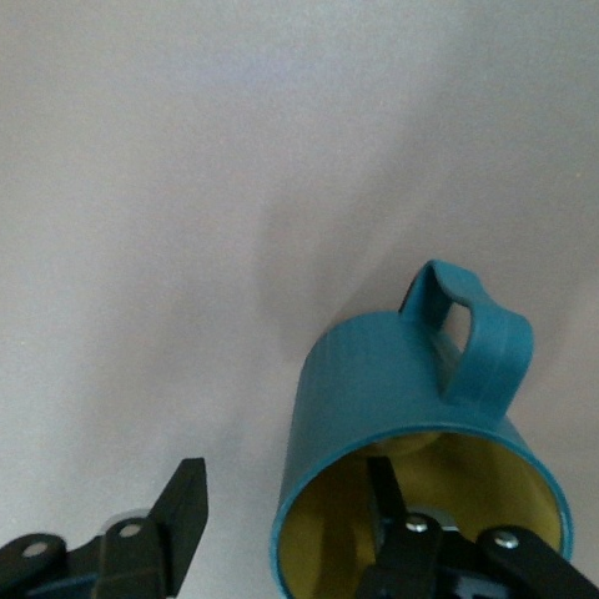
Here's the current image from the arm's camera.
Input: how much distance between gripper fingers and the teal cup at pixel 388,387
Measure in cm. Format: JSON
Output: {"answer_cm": 5.5}
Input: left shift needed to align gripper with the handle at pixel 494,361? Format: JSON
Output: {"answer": false}
